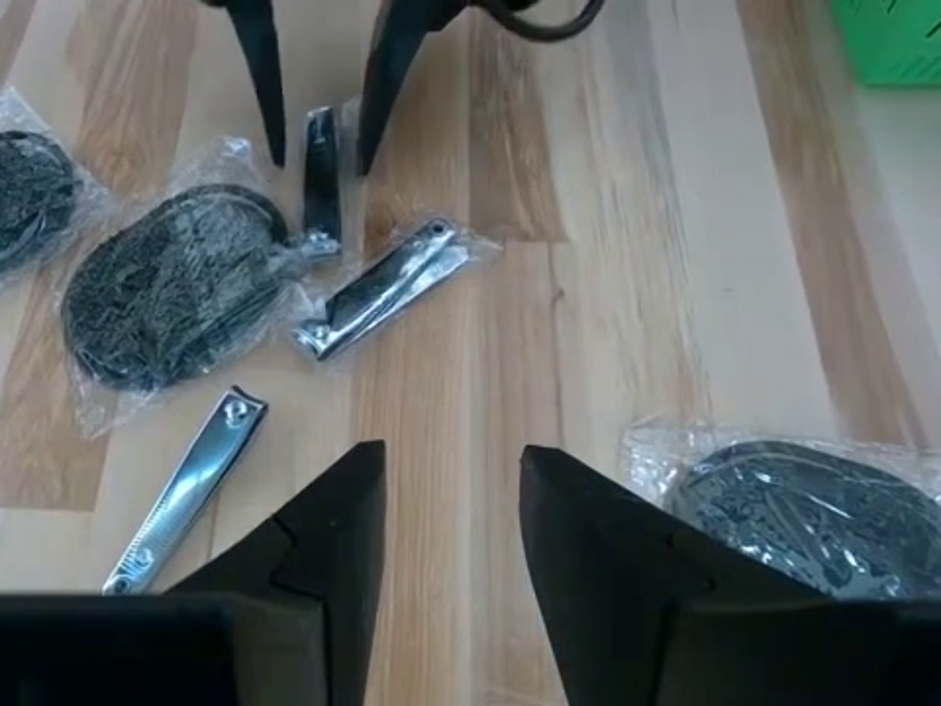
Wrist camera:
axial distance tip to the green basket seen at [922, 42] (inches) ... 7.7
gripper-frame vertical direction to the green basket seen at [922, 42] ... up
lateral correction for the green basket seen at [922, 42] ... right
